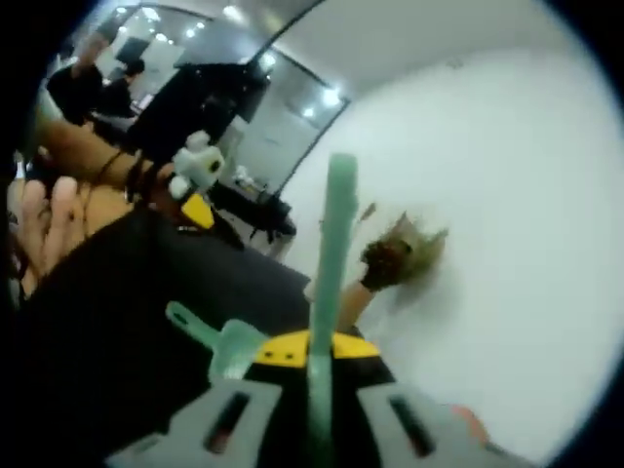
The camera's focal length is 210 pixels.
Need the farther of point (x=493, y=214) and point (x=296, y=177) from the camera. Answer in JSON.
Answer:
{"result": "point (x=296, y=177)"}
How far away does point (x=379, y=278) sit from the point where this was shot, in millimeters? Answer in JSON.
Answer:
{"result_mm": 453}
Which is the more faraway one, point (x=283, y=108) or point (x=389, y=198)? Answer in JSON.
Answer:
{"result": "point (x=283, y=108)"}
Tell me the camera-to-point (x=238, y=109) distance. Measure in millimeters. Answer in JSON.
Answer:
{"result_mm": 915}
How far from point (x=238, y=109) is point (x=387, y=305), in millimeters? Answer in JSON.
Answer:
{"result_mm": 1169}
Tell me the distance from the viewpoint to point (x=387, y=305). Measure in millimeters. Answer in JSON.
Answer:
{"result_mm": 542}
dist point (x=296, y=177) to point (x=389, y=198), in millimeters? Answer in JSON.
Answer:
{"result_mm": 1485}
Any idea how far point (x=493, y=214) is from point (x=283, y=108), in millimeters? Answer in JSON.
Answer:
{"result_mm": 2375}
